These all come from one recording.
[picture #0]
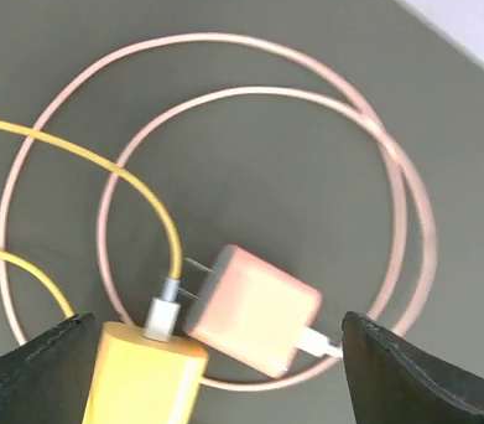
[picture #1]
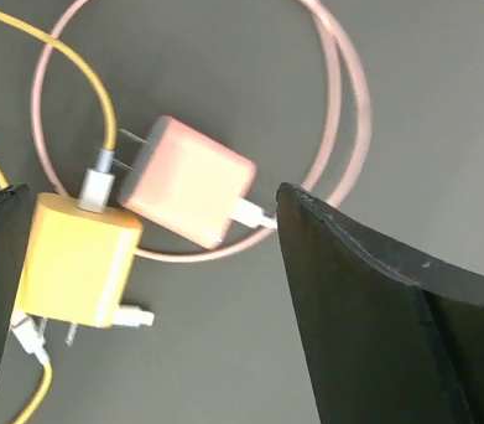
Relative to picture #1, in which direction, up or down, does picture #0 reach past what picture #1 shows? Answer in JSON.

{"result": "up"}

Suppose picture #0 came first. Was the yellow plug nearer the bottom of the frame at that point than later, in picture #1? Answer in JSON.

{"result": "yes"}

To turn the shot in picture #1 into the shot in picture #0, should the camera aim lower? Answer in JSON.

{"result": "no"}

